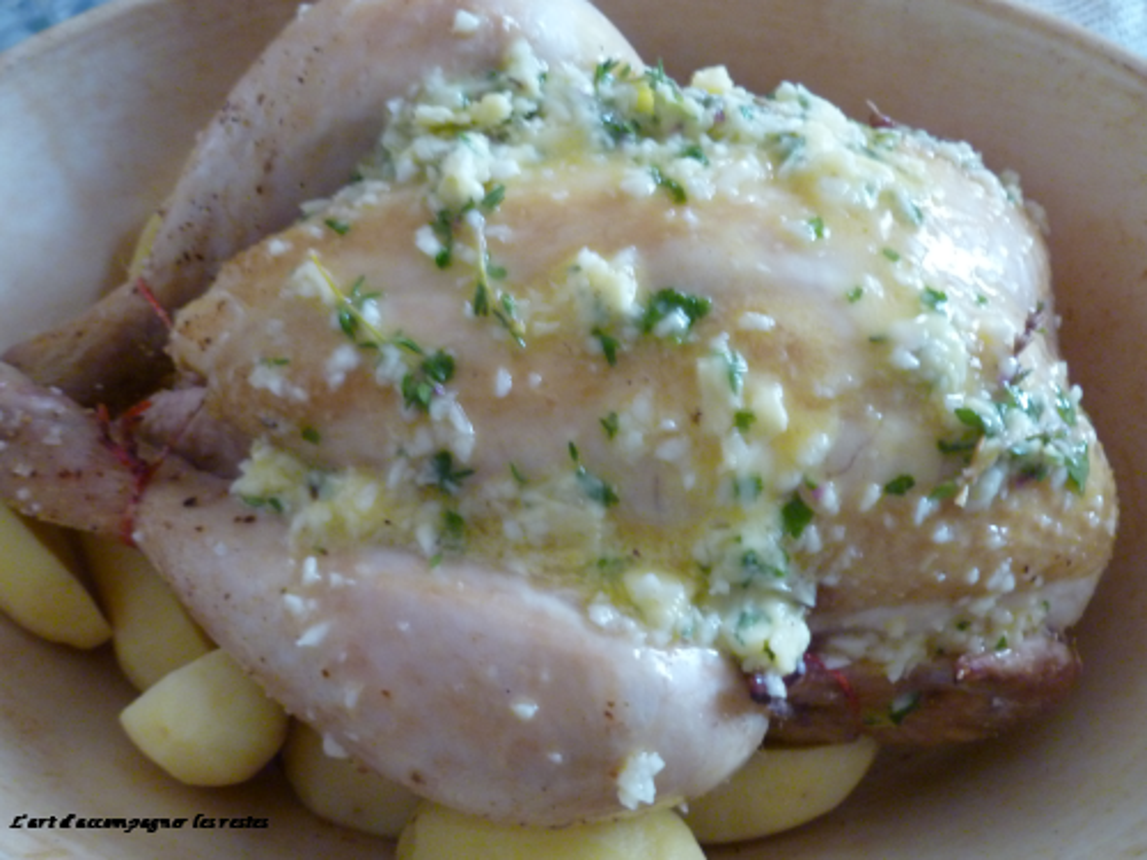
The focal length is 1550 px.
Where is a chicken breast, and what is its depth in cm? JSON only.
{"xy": [682, 377], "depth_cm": 28.4}
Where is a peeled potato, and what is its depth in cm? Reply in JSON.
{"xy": [781, 792], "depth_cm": 31.8}
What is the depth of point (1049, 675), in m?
0.31
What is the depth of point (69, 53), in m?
0.39
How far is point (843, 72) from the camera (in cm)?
40.7
